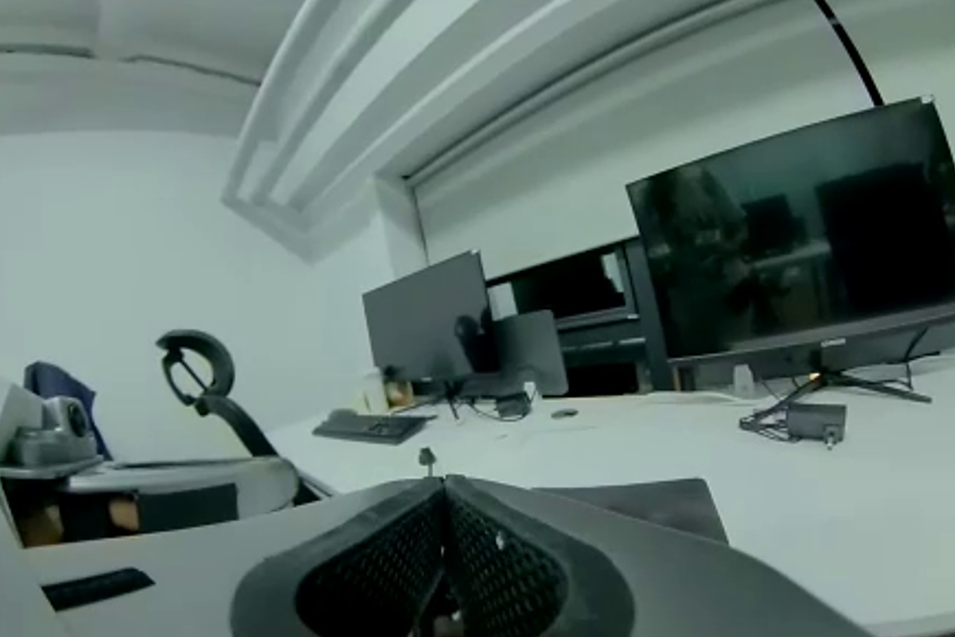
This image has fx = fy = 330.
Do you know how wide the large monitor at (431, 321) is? around 36.3 cm
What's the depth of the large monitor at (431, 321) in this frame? around 103.3 cm
